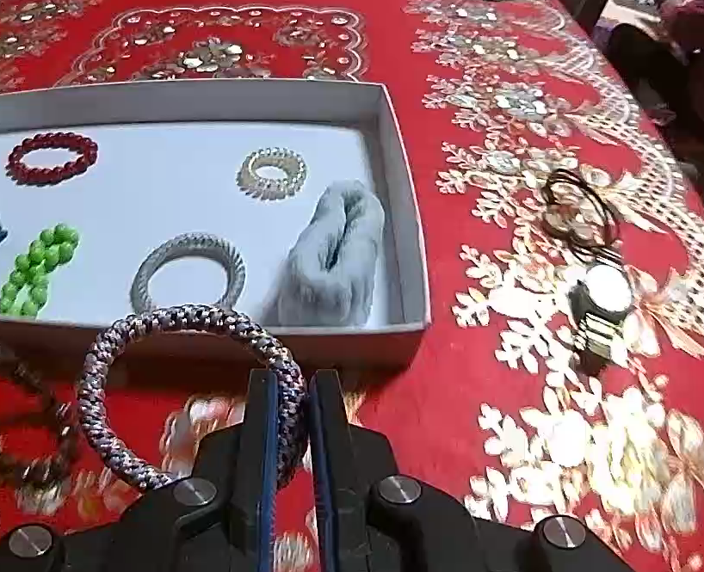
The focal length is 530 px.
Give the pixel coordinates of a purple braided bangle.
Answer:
(138, 355)

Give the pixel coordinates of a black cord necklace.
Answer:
[577, 206]

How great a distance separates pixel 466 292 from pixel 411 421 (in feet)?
0.282

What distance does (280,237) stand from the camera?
11.86 inches

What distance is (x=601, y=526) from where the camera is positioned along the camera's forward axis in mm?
209

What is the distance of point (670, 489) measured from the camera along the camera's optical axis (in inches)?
8.70

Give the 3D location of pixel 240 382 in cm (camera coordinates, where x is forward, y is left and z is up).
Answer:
(24.4, 5.2, -4.6)

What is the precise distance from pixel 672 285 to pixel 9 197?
452mm

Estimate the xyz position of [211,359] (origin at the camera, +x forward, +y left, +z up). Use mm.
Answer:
(247, 67, -36)

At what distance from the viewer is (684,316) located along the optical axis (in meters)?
0.293

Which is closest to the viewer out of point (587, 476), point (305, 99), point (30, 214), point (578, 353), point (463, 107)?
point (587, 476)

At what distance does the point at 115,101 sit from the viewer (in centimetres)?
35.2

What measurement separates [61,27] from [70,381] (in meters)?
0.472

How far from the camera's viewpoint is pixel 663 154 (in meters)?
0.408

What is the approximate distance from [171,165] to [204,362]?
156mm

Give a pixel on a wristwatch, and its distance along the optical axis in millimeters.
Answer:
(604, 299), 280 millimeters

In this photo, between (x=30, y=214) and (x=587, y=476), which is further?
(x=30, y=214)

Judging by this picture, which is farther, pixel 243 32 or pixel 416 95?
pixel 243 32

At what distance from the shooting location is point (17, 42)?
0.469 metres

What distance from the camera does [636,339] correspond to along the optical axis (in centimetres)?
27.9
